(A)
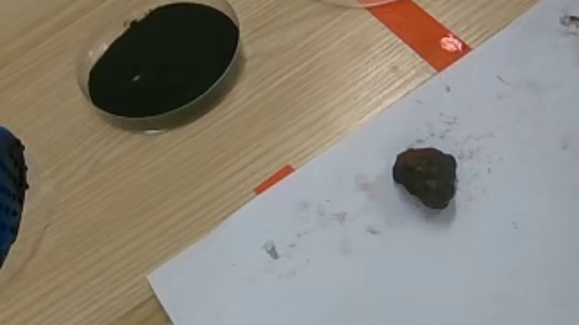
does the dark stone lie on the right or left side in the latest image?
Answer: right
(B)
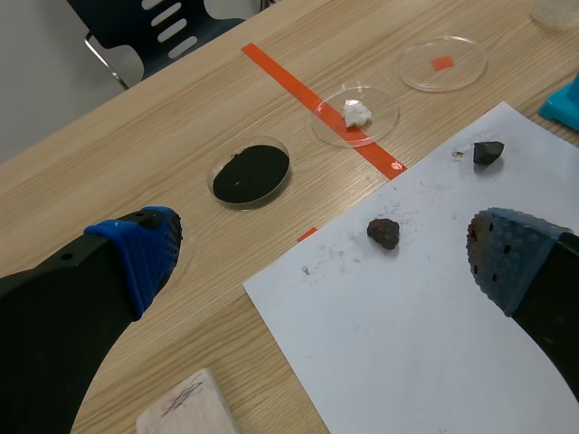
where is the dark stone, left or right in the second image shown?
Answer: right
